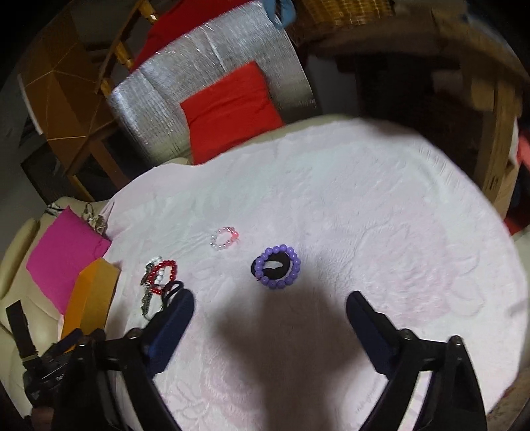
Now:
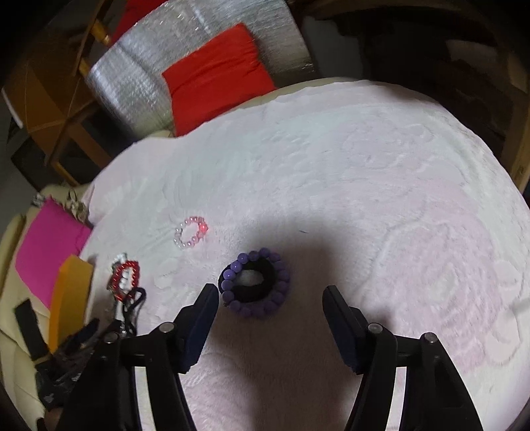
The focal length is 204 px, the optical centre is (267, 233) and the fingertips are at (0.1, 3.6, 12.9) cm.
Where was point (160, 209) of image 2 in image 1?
[191, 223]
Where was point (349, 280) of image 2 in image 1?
[340, 261]
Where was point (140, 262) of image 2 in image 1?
[177, 261]
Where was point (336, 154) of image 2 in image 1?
[332, 182]
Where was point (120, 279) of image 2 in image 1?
[156, 276]
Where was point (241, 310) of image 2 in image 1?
[268, 283]
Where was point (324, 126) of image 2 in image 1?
[324, 161]
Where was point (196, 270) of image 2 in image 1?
[230, 263]
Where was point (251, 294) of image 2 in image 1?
[275, 274]
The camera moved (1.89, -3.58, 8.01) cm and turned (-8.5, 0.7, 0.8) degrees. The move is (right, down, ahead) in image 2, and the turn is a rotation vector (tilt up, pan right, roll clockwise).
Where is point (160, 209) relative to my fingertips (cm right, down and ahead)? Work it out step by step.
Same point in image 1: (191, 223)
Lens distortion: too large to triangulate
Depth by eye ~ 29.7 cm
Right of the camera ~ -17.5 cm
Down from the camera ~ -3.9 cm
Offset = (right, down, depth) - fingertips = (-17.5, -3.9, 29.7) - (0.1, 3.6, 12.9) = (-17.6, -7.5, 16.8) cm
Between the fingers? no
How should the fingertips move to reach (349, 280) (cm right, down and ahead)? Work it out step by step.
Same point in image 1: (340, 261)
Lens distortion: small
Corrected for the turn = (340, 261) rotated by (8.5, -0.7, -0.8) degrees = (337, 230)
Shift in y = 230 - 280 = -50 px
Pixels from centre = 230 - 233 = -3 px
Depth = (focal length * move down - pixels from centre * move ahead) / shift = (204 * (-3.58) - (-3) * 8.01) / (-50) = (-730.32 - (-24.03)) / (-50) = -706.29 / (-50) = 14.1 cm
Right of the camera ~ 6.1 cm
Down from the camera ~ 3.5 cm
Offset = (right, down, depth) - fingertips = (6.1, 3.5, 14.1) - (0.1, 3.6, 12.9) = (6.0, -0.1, 1.2) cm
Between the fingers? no
